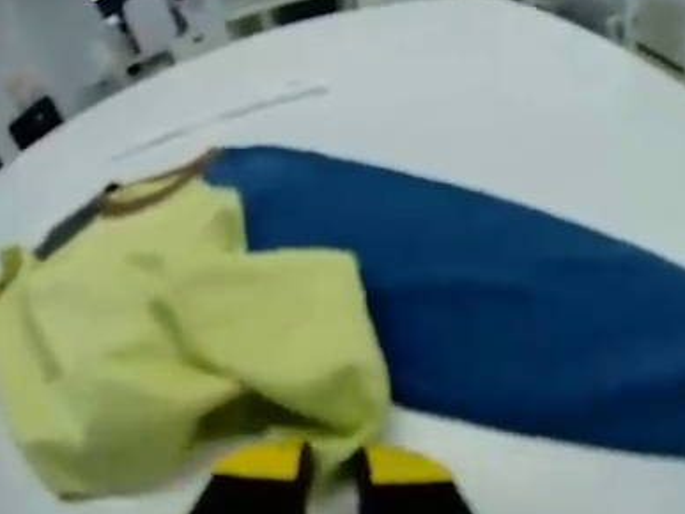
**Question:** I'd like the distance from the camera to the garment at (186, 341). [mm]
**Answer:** It's 136 mm away.

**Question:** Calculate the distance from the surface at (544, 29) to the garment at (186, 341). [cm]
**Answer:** They're about 55.0 cm apart.

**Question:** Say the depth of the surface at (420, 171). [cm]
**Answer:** It's about 22.1 cm away.

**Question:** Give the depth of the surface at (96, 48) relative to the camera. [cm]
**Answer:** Depth: 181.1 cm.

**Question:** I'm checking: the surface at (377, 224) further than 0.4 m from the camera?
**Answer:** no

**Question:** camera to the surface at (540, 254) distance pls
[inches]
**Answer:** About 6.2 in from the camera.

